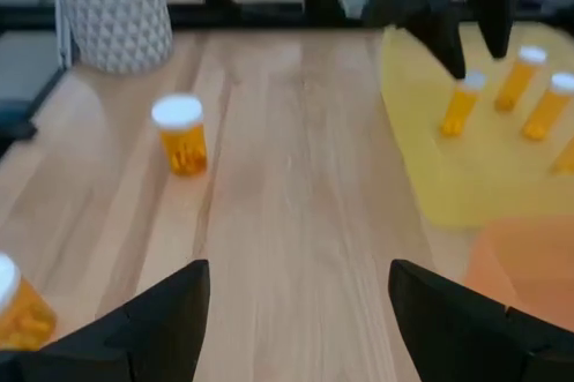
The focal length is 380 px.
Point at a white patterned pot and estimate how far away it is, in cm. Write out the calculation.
Location: (120, 28)
Opposite edges: (73, 36), (171, 36)
Size in the image = 171 - 73 = 98 px
Physical size: about 12.4 cm
Distance = focal length * physical size / size in the image = 380 * 12.4 / 98 = 48.1 cm
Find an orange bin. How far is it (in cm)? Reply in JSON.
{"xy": [550, 266], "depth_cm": 27.3}
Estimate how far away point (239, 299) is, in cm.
28.1
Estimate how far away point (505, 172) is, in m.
0.362
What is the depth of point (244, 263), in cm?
30.2
